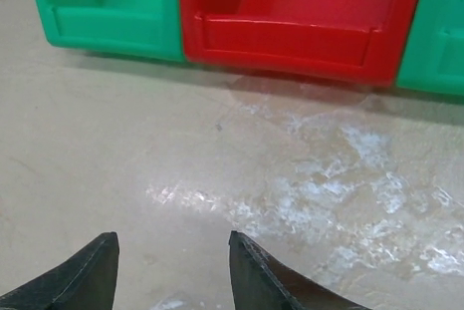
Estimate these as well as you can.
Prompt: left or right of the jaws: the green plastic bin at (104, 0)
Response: The green plastic bin at (104, 0)? left.

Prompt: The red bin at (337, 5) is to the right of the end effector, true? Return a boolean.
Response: true

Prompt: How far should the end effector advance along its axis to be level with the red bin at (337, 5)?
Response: Roughly 16.5 centimeters ahead of the tips.

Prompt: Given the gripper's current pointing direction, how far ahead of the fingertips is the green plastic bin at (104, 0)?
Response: Still 24.9 centimeters.

